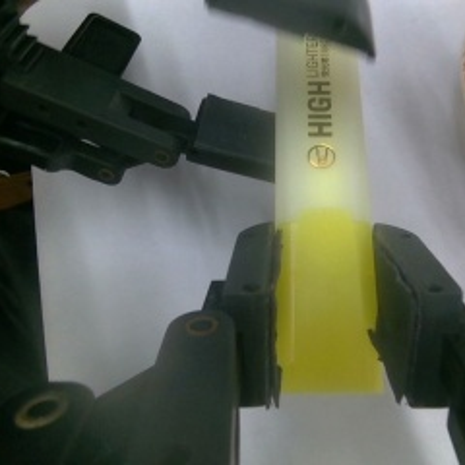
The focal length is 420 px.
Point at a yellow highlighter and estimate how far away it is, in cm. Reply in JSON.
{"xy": [326, 233], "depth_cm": 8.4}
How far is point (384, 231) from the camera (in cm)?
8.9
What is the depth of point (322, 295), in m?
0.081
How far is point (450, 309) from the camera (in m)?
0.068
